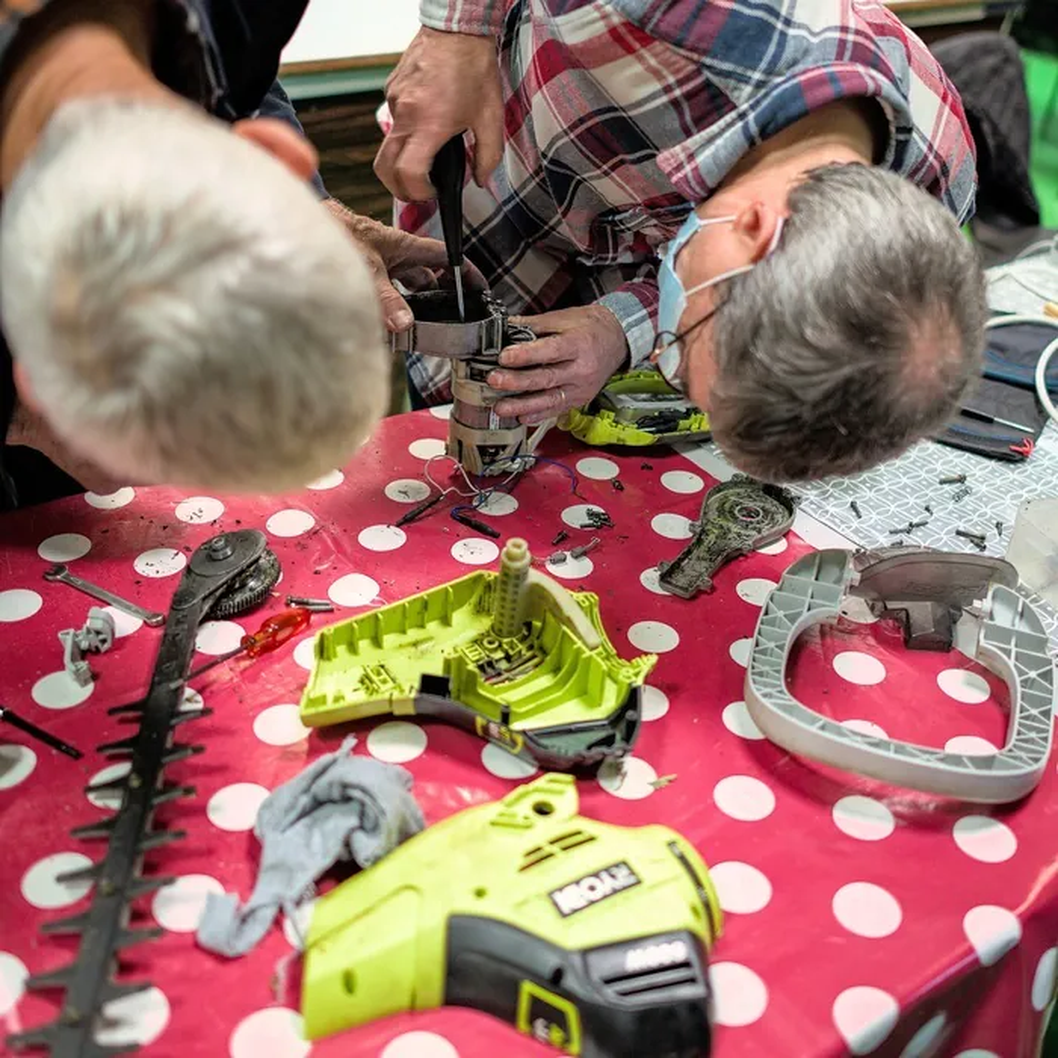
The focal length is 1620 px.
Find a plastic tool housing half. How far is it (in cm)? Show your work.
Pixel: (525, 930)
Opposite edges: (310, 927), (718, 933)
Apparent span = sqrt((718 - 310)^2 + (933 - 927)^2) = 408 px
Physical span: about 24.7 cm
Distance from the camera = focal length * physical span / apparent span = 1620 * 24.7 / 408 = 98.1 cm
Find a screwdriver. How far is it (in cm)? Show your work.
Pixel: (452, 206)
Opposite edges: (449, 139), (460, 321)
Apparent span = sqrt((460 - 449)^2 + (321 - 139)^2) = 182 px
Physical span: about 15.1 cm
Distance from the camera = focal length * physical span / apparent span = 1620 * 15.1 / 182 = 134.4 cm
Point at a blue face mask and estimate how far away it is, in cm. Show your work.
Pixel: (680, 295)
Opposite edges: (656, 366), (720, 216)
Apparent span = sqrt((720 - 656)^2 + (366 - 216)^2) = 163 px
Physical span: about 11.9 cm
Distance from the camera = focal length * physical span / apparent span = 1620 * 11.9 / 163 = 118.3 cm
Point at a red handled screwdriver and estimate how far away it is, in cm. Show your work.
Pixel: (262, 638)
Opposite edges: (185, 680), (310, 612)
Apparent span = sqrt((310 - 185)^2 + (680 - 612)^2) = 142 px
Physical span: about 10.7 cm
Distance from the camera = focal length * physical span / apparent span = 1620 * 10.7 / 142 = 122.1 cm
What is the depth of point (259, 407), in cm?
80.5
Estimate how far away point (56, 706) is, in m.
1.14
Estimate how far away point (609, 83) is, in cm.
127.4
